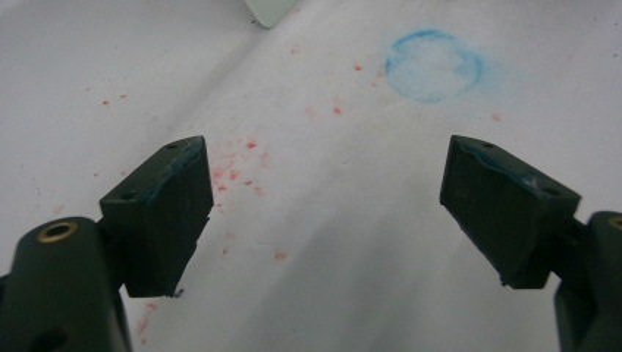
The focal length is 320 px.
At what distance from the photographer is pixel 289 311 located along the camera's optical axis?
11.9cm

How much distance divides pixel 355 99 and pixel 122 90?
150mm

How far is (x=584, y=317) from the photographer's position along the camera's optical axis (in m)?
0.062

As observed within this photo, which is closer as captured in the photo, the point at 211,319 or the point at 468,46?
the point at 211,319

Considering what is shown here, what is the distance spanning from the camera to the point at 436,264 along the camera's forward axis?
0.381 feet

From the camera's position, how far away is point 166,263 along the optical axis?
7.5cm

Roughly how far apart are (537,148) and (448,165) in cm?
5.9

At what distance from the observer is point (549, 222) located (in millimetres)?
69

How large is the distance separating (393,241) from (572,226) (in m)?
0.061

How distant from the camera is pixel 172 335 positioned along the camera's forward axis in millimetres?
123

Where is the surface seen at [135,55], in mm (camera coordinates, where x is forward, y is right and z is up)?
(217, -120, 83)

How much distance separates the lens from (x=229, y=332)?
120 mm

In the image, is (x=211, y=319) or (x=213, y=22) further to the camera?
(x=213, y=22)

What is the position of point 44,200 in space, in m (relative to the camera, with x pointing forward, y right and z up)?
(0.171, -0.144, -0.013)

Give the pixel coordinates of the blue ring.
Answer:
[434,66]

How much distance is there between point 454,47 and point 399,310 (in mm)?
130

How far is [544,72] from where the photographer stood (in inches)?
5.66

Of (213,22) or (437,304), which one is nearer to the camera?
(437,304)
